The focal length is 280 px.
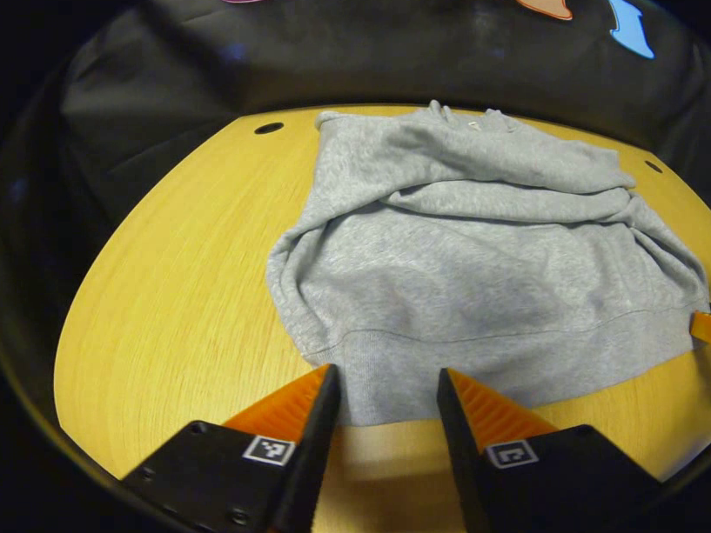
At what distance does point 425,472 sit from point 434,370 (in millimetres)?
67

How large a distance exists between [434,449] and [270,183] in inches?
12.16

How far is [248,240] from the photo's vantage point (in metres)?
0.228

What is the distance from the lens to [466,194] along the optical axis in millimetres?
219

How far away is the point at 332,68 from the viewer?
39.4cm

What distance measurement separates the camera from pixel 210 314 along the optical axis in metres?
0.181

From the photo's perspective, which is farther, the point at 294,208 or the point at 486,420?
the point at 294,208

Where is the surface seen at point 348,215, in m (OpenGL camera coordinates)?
(-0.006, 0.047, -0.222)

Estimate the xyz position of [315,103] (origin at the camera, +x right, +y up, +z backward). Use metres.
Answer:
(-0.093, 0.370, -0.468)

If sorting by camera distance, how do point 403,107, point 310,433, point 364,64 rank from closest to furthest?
point 310,433 < point 364,64 < point 403,107

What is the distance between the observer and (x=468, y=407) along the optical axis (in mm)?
94

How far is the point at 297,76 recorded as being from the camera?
0.410m

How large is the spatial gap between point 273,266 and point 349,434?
136 mm

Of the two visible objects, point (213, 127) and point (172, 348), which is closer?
point (172, 348)

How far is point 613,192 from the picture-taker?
0.697ft

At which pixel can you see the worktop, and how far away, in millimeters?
(166,311), 185 millimeters

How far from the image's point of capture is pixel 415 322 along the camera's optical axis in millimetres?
157

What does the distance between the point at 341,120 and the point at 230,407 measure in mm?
295
